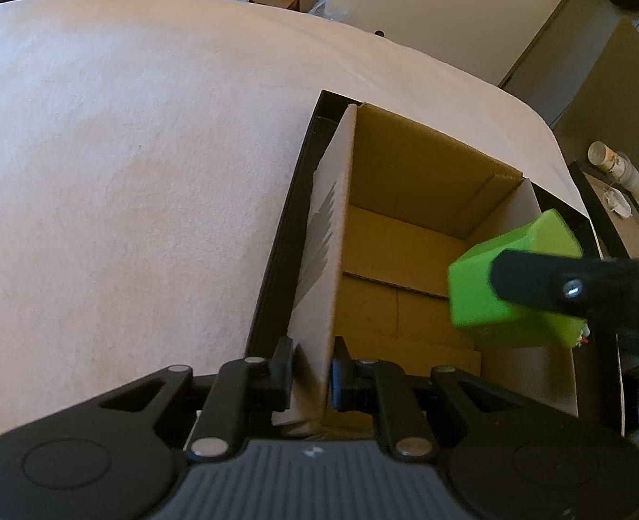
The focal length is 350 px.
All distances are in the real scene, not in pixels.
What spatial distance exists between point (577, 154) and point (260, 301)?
81.4 cm

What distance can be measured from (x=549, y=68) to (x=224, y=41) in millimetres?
1379

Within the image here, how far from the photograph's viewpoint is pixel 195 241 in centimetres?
23.6

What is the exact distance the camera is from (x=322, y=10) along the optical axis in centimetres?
114.4

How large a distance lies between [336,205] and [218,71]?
279 mm

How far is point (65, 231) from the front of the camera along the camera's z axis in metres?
0.208

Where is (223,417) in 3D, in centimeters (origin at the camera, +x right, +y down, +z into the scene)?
(-2.0, 3.3, 6.6)

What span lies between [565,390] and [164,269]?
0.841 ft

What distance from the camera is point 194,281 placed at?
0.223 m

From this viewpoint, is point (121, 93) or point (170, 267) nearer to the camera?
point (170, 267)

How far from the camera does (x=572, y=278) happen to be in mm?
79

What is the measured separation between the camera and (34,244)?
0.640ft

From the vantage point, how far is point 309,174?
28.9cm

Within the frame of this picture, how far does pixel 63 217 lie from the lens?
212mm

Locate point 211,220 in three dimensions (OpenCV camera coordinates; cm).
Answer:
(-7.9, -2.9, 24.8)

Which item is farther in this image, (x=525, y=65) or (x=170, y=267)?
(x=525, y=65)

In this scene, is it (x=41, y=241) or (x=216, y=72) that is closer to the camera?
(x=41, y=241)

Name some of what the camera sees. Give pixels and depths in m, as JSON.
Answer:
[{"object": "open brown cardboard box", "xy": [411, 248], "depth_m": 0.274}]
